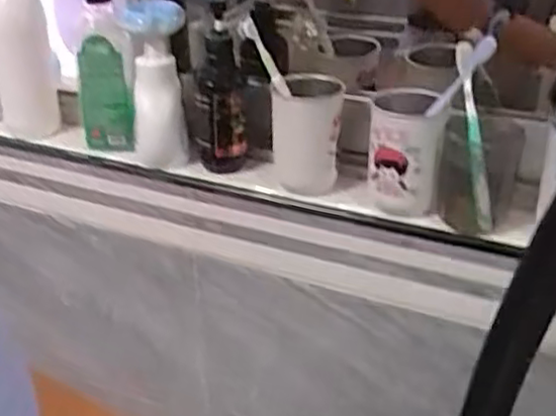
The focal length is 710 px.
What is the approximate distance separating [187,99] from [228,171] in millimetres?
102

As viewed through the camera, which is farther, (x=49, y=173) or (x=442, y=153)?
(x=49, y=173)

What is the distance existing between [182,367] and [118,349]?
4.37 inches

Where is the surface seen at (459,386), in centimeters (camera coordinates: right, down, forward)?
(20.7, 20.4, 83.0)

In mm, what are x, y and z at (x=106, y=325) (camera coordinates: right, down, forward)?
(-258, 177, 1058)

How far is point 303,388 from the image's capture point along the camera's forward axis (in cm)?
93.8

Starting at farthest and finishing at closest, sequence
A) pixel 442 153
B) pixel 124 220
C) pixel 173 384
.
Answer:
pixel 173 384 → pixel 124 220 → pixel 442 153

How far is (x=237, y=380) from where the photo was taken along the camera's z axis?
987mm

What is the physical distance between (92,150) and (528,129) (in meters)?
0.525

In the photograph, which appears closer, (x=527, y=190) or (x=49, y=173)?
(x=527, y=190)

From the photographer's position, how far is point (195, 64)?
34.12 inches

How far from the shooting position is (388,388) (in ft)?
2.861

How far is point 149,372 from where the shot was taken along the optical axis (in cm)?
105.7

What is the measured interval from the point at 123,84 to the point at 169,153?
0.332ft

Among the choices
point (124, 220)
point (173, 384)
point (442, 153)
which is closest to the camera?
point (442, 153)

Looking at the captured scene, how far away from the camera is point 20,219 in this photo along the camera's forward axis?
1.003 metres

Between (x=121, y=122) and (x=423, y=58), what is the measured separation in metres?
0.399

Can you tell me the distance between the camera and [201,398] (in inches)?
40.79

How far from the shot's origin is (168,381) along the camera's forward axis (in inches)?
41.21

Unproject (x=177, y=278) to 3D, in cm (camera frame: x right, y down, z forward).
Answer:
(-13.3, 9.3, 93.0)

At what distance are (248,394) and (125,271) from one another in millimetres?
242

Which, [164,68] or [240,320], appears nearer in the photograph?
[164,68]

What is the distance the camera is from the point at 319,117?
0.761 m
